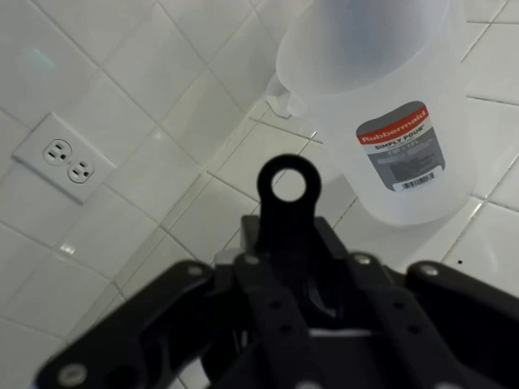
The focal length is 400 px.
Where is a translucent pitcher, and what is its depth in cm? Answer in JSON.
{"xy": [403, 200], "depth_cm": 36.2}
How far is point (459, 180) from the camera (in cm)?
35.7
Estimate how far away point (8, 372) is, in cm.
57.0
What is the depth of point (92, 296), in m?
0.609
